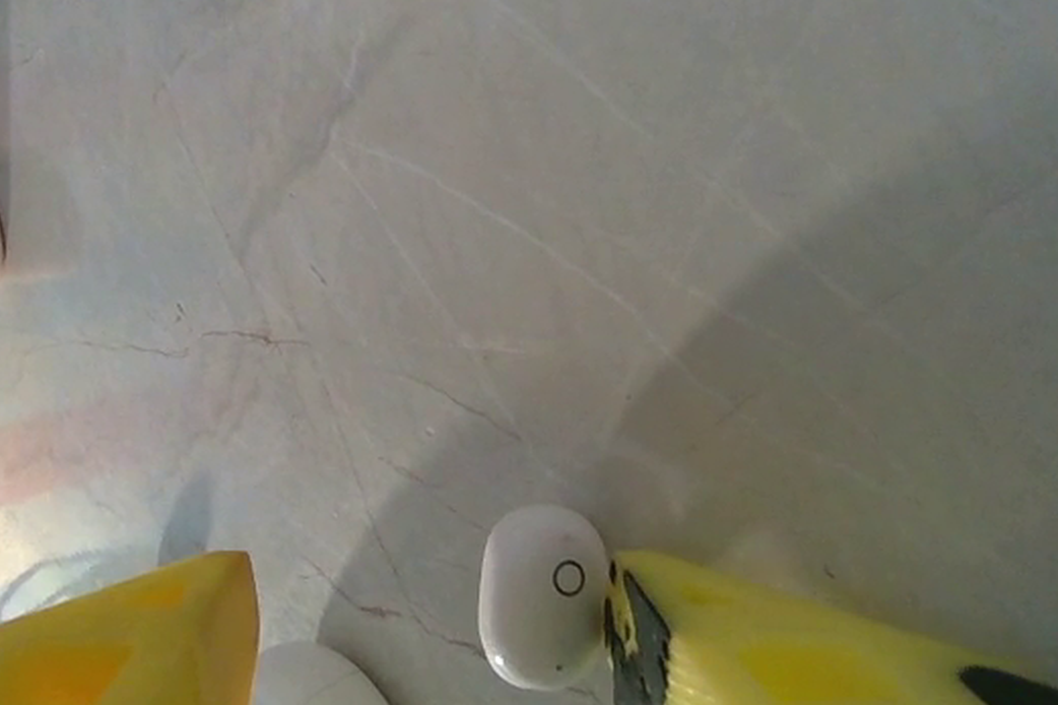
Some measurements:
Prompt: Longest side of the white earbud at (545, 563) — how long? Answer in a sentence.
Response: I'd say 22 millimeters.

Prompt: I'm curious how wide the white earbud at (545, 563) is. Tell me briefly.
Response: About 15 millimeters across.

